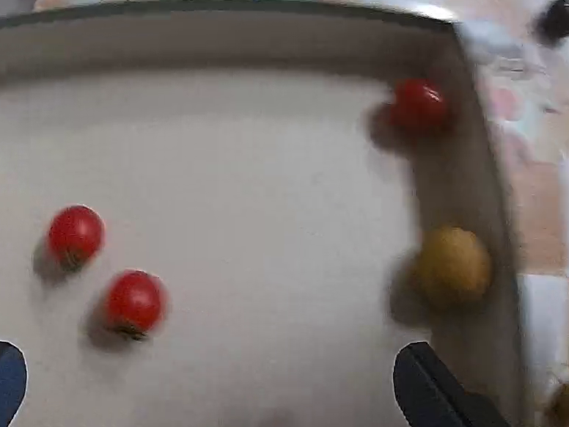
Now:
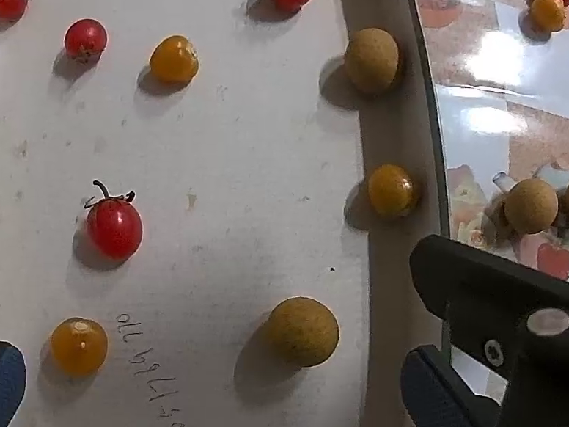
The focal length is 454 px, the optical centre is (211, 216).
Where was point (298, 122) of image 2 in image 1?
[358, 347]
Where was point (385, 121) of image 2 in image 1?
[453, 333]
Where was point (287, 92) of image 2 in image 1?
[347, 308]
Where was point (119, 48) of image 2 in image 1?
[123, 239]
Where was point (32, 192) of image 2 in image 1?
out of view
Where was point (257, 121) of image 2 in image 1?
[311, 349]
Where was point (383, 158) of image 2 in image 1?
hidden
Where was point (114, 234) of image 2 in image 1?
out of view
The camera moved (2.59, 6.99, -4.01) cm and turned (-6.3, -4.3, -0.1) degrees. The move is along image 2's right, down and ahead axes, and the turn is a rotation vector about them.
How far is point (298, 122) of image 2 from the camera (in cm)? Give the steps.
In image 1: (358, 347)
Lens distortion: too large to triangulate
Estimated depth ≈ 18.9 cm
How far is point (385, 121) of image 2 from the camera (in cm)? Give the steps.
In image 1: (453, 333)
Lens distortion: too large to triangulate
Estimated depth ≈ 18.7 cm
